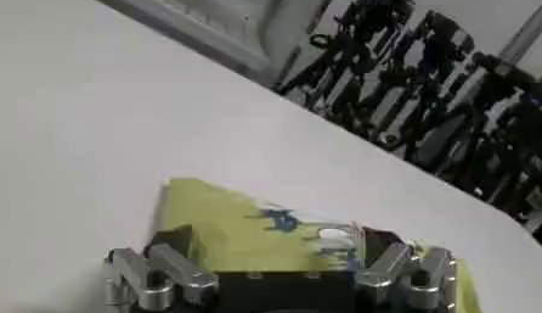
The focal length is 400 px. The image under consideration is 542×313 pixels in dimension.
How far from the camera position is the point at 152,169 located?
292 millimetres

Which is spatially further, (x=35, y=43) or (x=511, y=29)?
(x=511, y=29)

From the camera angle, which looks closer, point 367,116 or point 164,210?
point 164,210

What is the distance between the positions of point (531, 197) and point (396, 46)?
2.646ft

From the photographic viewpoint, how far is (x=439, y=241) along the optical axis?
0.496m

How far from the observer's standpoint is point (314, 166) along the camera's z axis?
47.2 centimetres

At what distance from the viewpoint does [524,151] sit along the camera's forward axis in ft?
4.846

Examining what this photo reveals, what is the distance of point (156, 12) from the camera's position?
940mm

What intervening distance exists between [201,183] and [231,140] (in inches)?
4.70

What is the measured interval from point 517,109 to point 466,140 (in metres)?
0.322

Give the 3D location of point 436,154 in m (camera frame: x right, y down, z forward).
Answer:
(0.598, -0.010, 1.482)

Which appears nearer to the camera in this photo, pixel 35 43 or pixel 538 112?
pixel 35 43

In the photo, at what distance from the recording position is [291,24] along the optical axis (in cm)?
103.2

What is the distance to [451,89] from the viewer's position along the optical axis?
60.95 inches

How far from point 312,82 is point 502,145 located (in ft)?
2.439

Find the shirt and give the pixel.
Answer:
[250,236]

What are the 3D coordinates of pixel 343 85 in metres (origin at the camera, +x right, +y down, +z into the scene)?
(0.212, -0.209, 1.191)

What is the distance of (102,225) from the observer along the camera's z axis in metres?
0.224
